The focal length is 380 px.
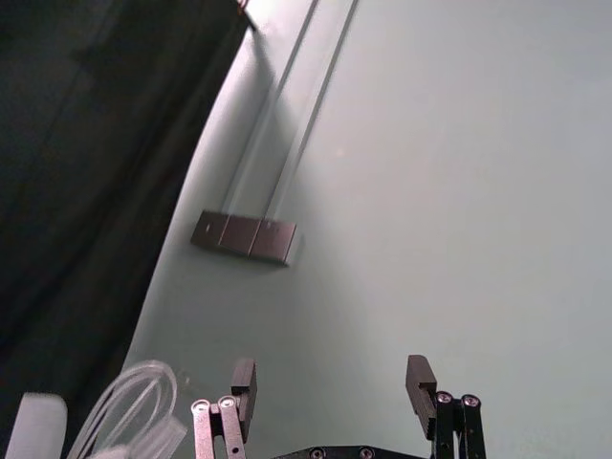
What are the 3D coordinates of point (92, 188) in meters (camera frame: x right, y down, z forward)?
(-0.452, -0.088, 0.793)

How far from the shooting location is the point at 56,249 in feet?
2.465

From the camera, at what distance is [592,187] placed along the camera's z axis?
0.646 meters

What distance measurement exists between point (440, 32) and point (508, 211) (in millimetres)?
464

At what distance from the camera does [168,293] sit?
89.1cm

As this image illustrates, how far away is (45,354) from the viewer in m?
0.738

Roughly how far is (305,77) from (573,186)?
2.127ft

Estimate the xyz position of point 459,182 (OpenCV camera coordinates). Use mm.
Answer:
(301, -94, 733)

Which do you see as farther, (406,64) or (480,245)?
(406,64)

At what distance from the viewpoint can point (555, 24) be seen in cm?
76.9

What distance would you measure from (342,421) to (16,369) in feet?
2.032

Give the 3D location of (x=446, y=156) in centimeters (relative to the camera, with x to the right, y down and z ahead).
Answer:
(28.5, -15.0, 76.0)

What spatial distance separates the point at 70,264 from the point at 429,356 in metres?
0.729

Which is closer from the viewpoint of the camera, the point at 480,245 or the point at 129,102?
the point at 480,245

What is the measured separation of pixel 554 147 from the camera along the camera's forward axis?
690 mm

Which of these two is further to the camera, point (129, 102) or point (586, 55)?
point (129, 102)

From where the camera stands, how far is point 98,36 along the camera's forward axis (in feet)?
2.556

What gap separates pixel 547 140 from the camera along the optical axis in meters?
0.698

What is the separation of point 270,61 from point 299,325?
71.3 centimetres

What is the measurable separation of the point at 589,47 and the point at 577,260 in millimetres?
432

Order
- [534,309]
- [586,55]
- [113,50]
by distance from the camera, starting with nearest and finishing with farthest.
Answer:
[534,309]
[586,55]
[113,50]

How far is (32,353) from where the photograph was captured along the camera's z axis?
0.724 m

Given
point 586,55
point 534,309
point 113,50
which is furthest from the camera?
point 113,50
